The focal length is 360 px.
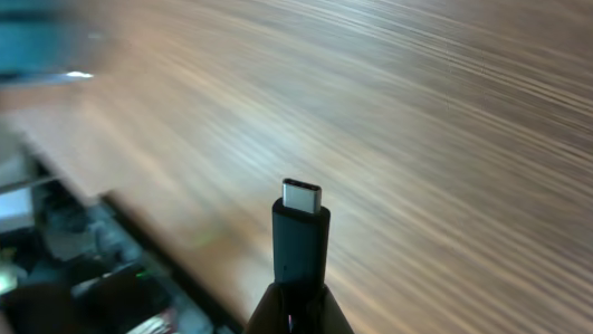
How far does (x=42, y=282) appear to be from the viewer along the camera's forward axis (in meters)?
0.334

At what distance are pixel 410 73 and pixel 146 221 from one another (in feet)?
1.113

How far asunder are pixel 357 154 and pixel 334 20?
0.078m

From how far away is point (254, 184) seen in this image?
0.282 meters

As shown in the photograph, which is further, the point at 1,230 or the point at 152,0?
the point at 1,230

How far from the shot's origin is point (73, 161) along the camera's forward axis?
496mm

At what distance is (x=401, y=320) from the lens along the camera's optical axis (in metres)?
0.233

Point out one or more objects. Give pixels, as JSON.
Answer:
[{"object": "blurred phone", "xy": [1, 22]}]

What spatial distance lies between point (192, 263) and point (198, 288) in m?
0.027

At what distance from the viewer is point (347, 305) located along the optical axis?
25.8 centimetres

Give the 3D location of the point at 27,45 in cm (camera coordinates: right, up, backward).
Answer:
(-29.5, 13.4, -39.5)

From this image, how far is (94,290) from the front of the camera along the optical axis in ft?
1.148

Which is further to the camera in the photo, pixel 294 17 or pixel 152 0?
pixel 152 0

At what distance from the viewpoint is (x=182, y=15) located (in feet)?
0.904

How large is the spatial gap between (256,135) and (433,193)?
130mm

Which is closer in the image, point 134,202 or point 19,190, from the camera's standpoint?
point 134,202

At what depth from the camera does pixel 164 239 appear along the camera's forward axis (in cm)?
39.9

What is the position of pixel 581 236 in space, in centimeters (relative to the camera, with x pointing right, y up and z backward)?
(12.7, -3.1, -15.9)
